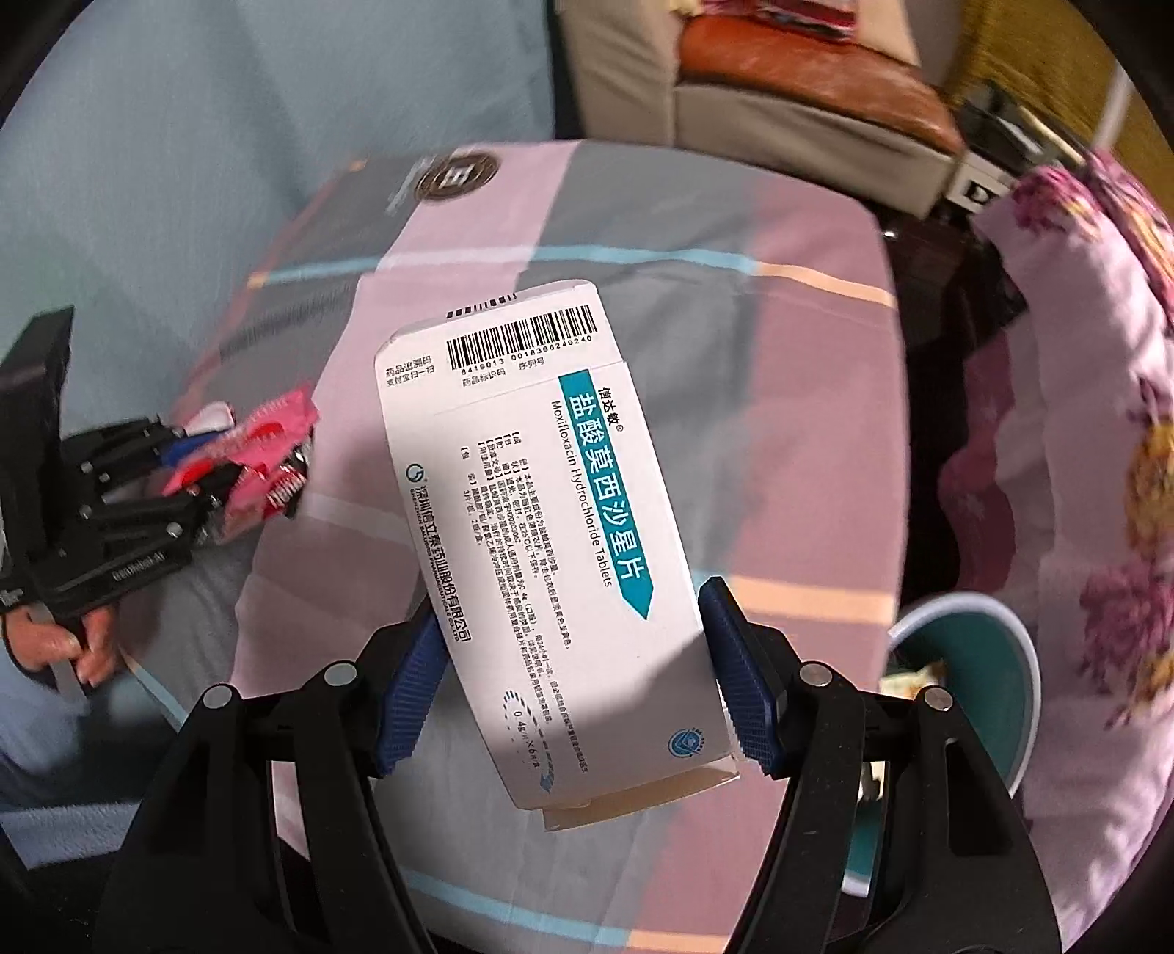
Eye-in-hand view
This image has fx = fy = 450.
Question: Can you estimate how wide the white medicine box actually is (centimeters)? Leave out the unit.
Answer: 5.9

